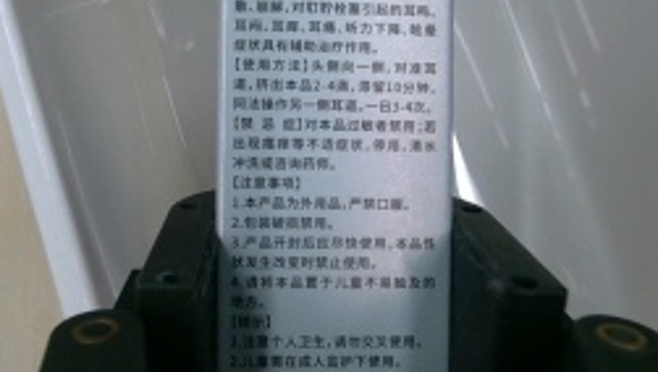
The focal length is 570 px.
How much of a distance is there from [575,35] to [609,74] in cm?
2.2

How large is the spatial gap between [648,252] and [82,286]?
0.756 feet

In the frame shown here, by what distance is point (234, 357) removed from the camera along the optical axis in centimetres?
7.3

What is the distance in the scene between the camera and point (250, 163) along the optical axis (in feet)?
0.241

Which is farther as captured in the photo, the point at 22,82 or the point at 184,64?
the point at 184,64

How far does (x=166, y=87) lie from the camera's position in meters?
0.242

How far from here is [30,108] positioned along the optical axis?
0.111m

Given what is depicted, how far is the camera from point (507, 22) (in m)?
0.256

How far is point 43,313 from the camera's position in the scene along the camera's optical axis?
0.232 m

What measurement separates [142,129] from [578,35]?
192 mm

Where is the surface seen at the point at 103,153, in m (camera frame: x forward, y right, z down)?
(0.238, -0.098, -0.014)

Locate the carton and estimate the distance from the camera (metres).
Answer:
(336, 77), 0.075 metres

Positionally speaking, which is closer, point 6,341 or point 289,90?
point 289,90

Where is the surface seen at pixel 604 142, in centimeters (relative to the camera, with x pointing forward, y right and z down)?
(25.5, 11.6, -1.8)

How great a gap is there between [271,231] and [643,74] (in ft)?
0.782

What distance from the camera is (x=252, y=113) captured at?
73mm

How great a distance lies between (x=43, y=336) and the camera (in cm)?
23.1
